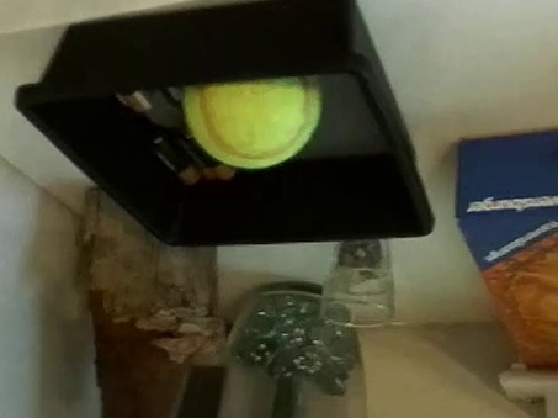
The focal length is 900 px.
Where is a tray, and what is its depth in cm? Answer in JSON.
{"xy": [214, 43], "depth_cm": 37.8}
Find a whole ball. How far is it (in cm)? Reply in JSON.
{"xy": [251, 122], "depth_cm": 39.8}
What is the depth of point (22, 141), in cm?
54.6
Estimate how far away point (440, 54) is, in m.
0.416
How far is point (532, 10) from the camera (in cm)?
37.9
